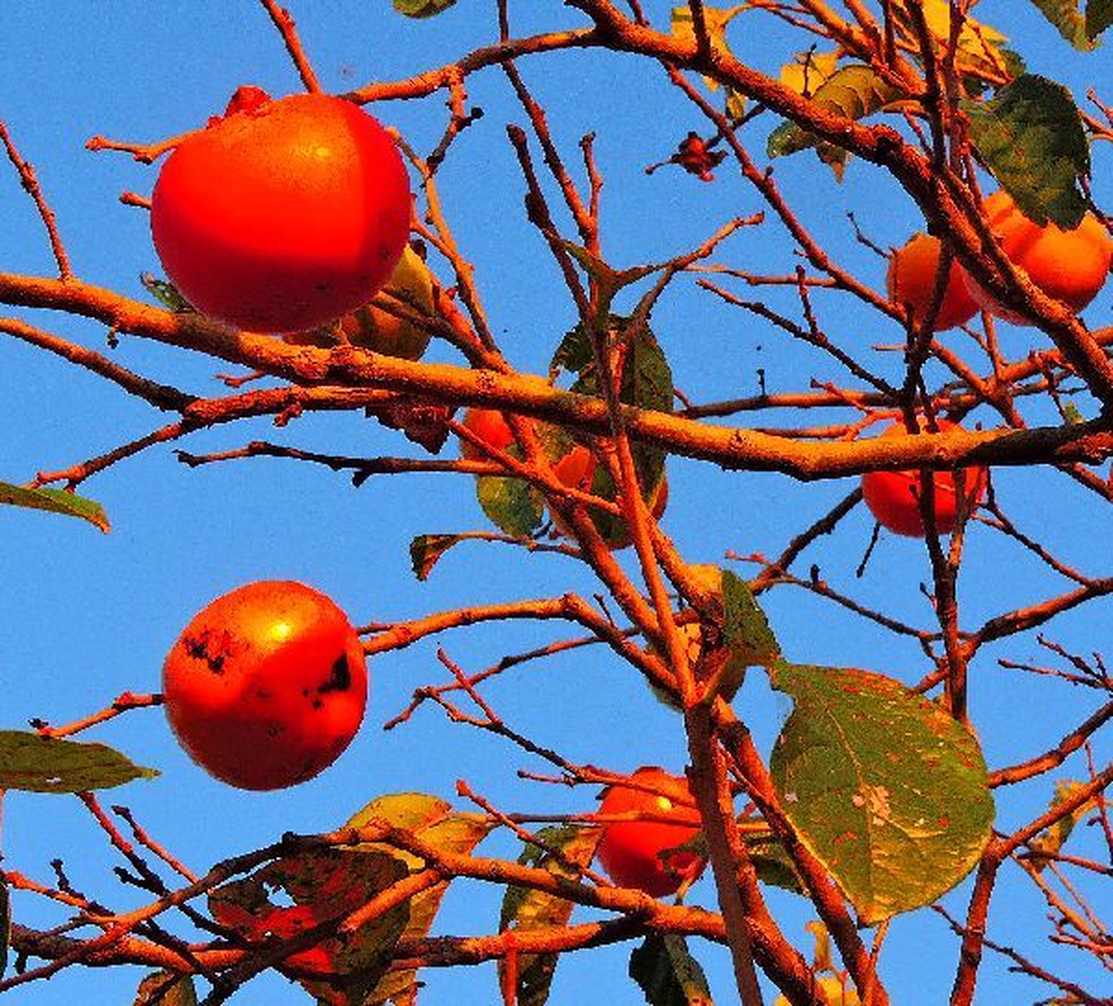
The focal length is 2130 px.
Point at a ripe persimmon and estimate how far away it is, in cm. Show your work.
Pixel: (282, 212)
Edges: (158, 255), (405, 169)
Span in pixels = √((405 - 158)² + (255 - 169)²) = 262 px
Physical span ≈ 8.1 cm
Distance = focal length · physical span / span in pixels = 2130 · 8.1 / 262 = 65.9 cm
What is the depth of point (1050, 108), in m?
0.729
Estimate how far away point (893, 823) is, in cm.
51.6
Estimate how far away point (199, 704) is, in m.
0.763
